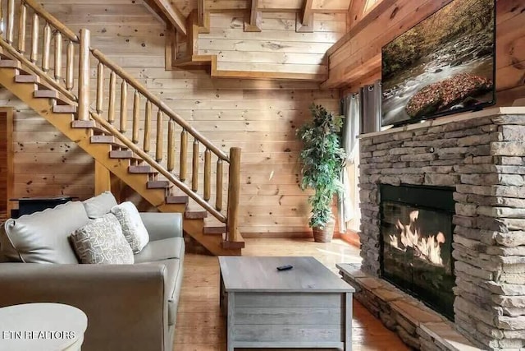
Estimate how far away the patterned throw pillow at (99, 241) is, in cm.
199.0
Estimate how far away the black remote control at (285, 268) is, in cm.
236.9
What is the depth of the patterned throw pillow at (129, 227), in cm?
272.5
